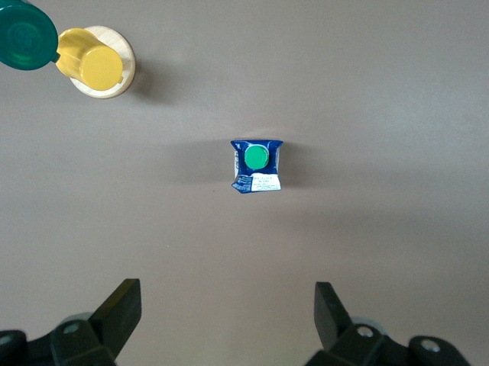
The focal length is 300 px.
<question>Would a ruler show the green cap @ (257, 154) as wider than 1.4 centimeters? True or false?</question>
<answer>true</answer>
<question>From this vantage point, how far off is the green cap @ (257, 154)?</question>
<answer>Its depth is about 38.5 centimeters.</answer>
